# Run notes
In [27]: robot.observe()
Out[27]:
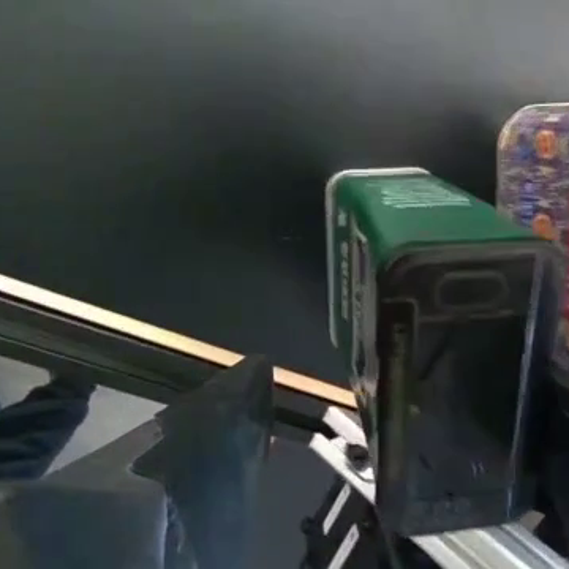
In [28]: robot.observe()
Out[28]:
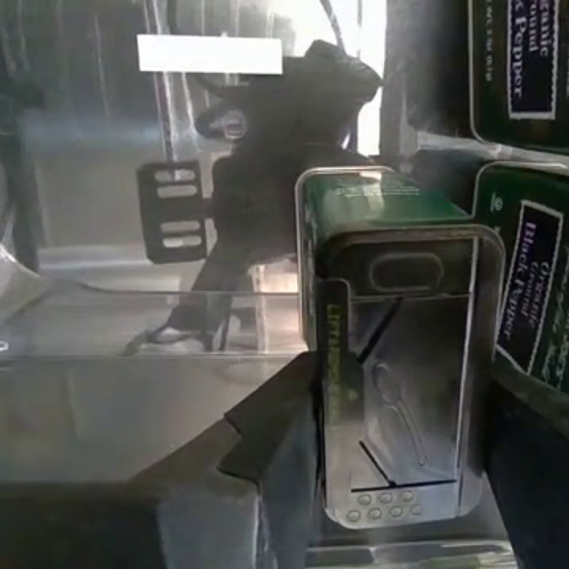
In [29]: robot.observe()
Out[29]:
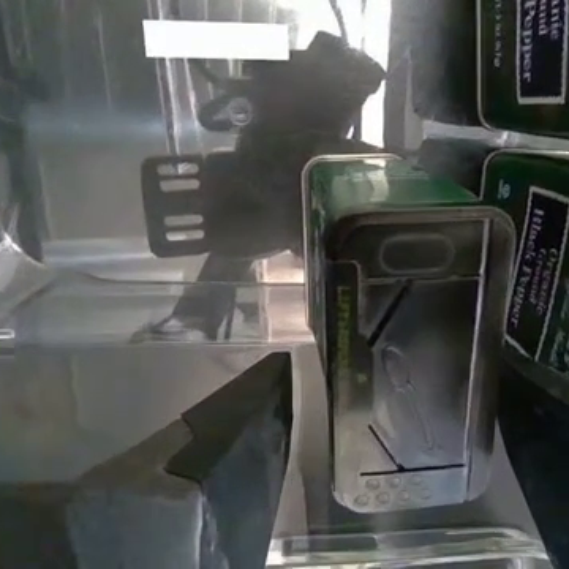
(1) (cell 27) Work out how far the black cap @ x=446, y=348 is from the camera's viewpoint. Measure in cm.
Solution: 8.8 cm, roughly.
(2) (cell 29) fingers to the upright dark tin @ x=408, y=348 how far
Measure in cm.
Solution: 2.4 cm away.
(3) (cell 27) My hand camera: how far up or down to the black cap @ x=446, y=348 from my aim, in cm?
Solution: Jog 1.5 cm up.
